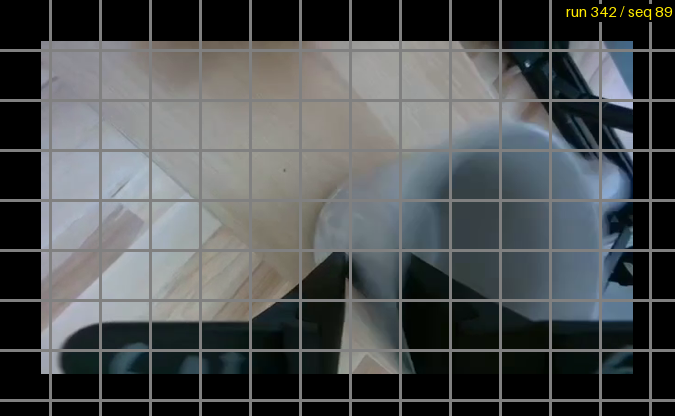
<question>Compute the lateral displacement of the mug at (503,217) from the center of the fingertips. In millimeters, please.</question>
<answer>right 70 mm</answer>
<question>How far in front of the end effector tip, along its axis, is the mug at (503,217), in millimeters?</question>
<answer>roughly 39 mm</answer>
